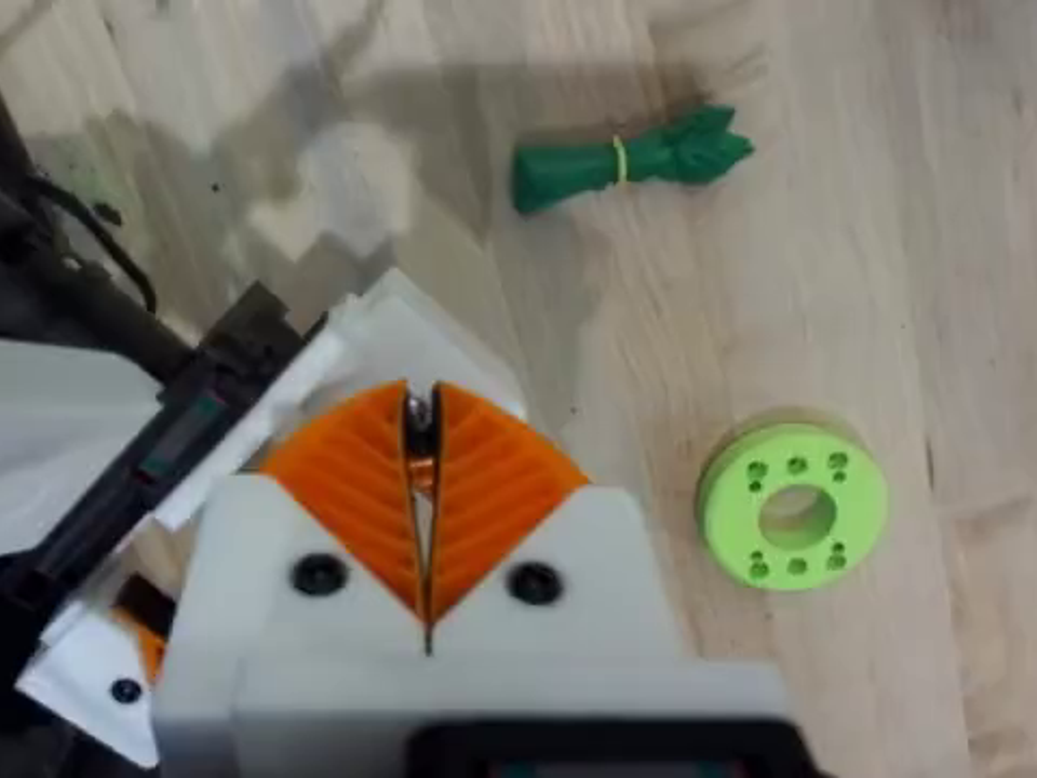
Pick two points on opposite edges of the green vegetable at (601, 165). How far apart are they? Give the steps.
Actual size ≈ 9.8 cm
Edges: (510, 185), (742, 135)
Apparent size = √((742 - 510)² + (185 - 135)²) = 237 px
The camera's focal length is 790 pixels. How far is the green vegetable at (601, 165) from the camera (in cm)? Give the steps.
Depth = focal length · actual size / apparent size = 790 · 9.8 / 237 = 32.7 cm
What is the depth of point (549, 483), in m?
0.150
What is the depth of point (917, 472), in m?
0.405
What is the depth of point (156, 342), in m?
0.214
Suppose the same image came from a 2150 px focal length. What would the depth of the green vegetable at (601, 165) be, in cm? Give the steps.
Depth = focal length · actual size / apparent size = 2150 · 9.8 / 237 = 88.9 cm
